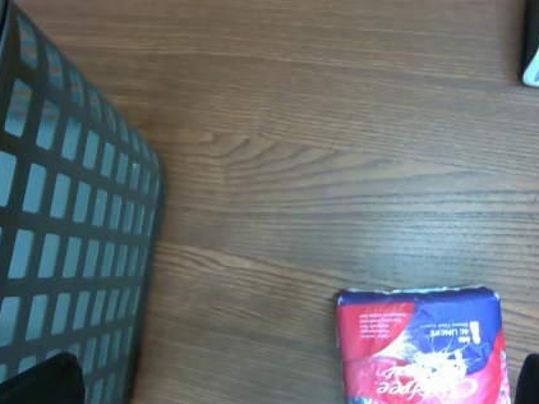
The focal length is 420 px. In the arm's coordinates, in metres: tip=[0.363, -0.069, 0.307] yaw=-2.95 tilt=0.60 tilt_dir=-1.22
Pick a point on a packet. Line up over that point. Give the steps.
Packet: at (425, 381)
Going straight down, the gripper lands at: (325, 309)
Gap right in the image: about 0.082 m
Gap up in the image: about -0.053 m
Image right, in the arm's axes = (cos(yaw), sin(yaw)) = (cos(-2.95), sin(-2.95)) = (-0.982, -0.190)
Image up, in the arm's axes = (-sin(yaw), cos(yaw)) = (0.190, -0.982)
Move = gap right * image right + gap up * image up = 0.082 * (-0.982, -0.190) + (-0.053) * (0.190, -0.982) = (-0.091, 0.036) m
New position = tip + move = (0.363, -0.069) + (-0.091, 0.036) = (0.272, -0.033) m
Length of the move = sqrt((-0.091)^2 + 0.036^2) = 0.098 m
Lined up already (within 0.02 m)? 0.098 >= 0.02, so no
